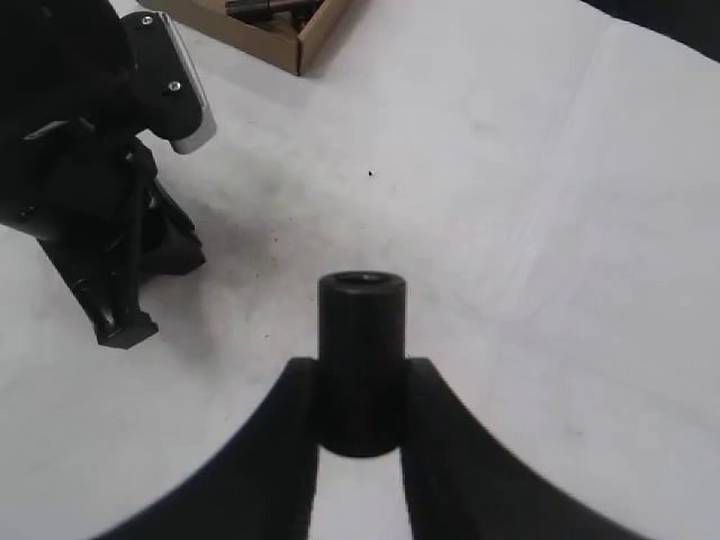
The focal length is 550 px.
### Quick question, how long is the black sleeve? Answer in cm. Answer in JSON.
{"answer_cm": 3.7}

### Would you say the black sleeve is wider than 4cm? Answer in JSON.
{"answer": false}

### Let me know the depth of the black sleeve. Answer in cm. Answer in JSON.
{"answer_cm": 10.5}

